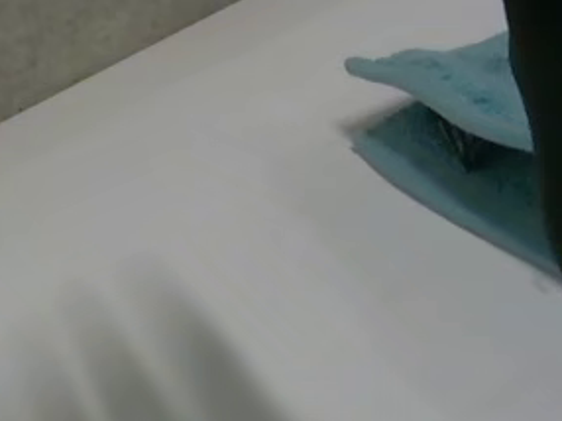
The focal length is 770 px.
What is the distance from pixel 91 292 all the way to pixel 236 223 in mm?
74

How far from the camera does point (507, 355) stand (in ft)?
0.79

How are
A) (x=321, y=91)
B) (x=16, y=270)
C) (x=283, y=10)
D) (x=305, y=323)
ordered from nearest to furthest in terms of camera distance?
(x=305, y=323)
(x=16, y=270)
(x=321, y=91)
(x=283, y=10)

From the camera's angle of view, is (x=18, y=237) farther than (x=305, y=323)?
Yes

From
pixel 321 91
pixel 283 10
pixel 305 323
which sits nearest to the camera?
pixel 305 323

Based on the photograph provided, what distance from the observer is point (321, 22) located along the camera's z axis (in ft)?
1.87

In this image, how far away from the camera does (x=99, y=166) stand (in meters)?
0.47

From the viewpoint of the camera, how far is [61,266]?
37.7 centimetres

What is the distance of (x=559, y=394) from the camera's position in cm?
22.3

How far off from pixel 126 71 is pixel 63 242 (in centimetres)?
27.5

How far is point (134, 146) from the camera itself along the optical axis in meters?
0.48

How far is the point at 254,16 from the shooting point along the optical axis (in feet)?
2.12

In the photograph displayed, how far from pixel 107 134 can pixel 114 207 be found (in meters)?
0.12

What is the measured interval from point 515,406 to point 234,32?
46.1 centimetres

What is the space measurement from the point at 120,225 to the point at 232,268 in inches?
3.70

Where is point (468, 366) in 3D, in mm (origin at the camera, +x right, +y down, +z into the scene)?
(56, 47, 241)

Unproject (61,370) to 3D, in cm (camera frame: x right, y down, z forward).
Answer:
(-8.8, 6.4, 30.1)

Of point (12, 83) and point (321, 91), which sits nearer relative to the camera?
point (321, 91)

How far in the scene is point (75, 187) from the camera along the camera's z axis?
460mm

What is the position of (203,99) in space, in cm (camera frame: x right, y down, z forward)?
(-5.3, -7.4, 51.5)

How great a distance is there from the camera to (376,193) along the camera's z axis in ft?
1.12

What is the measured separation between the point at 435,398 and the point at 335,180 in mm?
150
